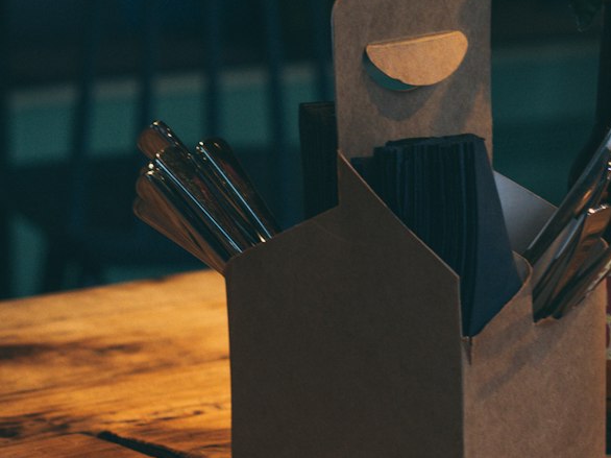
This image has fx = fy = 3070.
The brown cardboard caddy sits 1.47 metres from the camera.
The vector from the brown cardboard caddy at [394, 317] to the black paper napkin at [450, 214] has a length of 0.06 metres.
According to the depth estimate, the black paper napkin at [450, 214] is 1.49 metres from the camera.
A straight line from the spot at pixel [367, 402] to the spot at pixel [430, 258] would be 0.08 metres long.
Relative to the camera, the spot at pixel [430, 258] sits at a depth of 1.45 metres.
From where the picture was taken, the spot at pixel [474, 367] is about 1.46 metres away.
